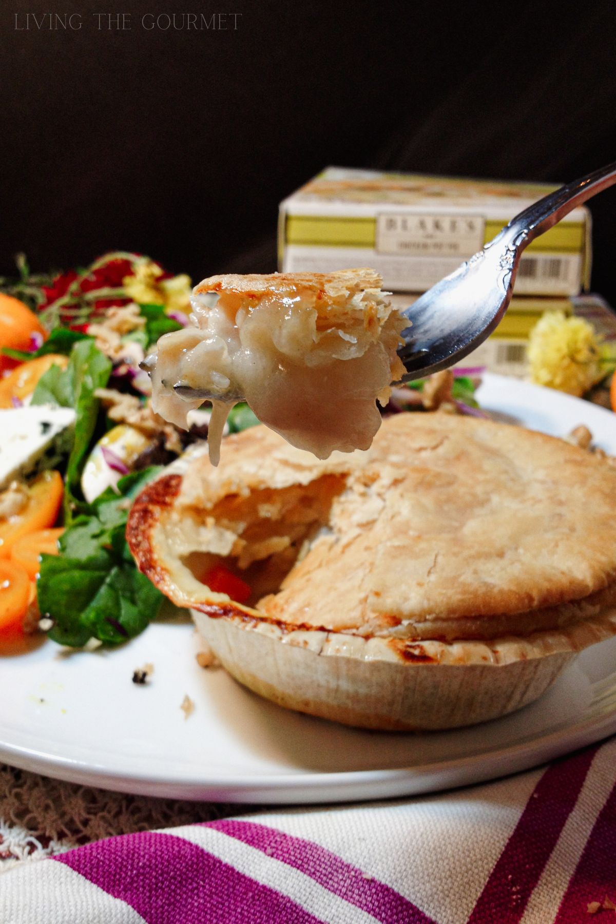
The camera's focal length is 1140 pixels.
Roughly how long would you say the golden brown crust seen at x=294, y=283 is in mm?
40 mm.

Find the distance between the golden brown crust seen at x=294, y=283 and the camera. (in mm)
241 mm.

